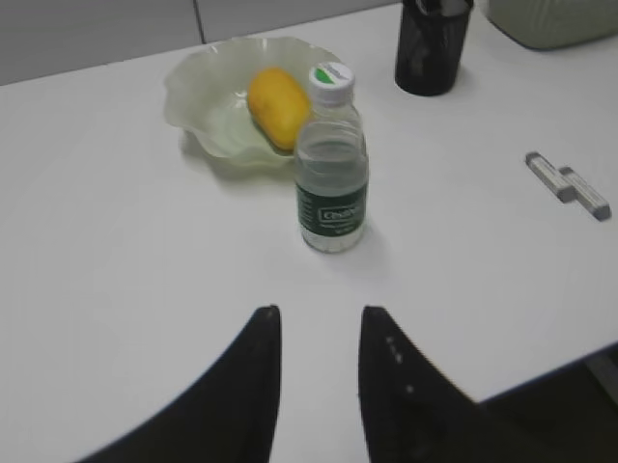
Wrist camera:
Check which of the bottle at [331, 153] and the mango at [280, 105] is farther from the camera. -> The mango.
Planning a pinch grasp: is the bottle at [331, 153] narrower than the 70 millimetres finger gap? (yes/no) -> Yes.
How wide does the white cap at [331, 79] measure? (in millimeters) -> 30 millimetres.
